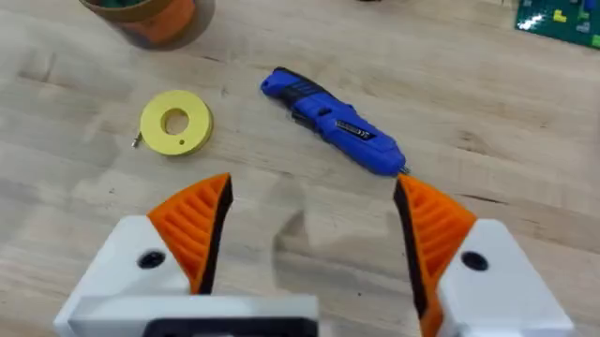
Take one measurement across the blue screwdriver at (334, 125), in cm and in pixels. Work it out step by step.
Actual size ≈ 5.4 cm
Endpoints: (324, 140), (349, 105)
Apparent size = √((349 − 324)² + (140 − 105)²) = 43 px
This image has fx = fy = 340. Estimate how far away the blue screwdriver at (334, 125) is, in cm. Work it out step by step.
Depth = focal length × actual size ÷ apparent size = 340 × 5.4 ÷ 43 = 42.7 cm
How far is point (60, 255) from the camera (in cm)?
42.5
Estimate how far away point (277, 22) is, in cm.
49.3
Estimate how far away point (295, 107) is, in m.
0.433
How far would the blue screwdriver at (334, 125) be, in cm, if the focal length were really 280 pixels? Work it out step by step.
Depth = focal length × actual size ÷ apparent size = 280 × 5.4 ÷ 43 = 35.2 cm
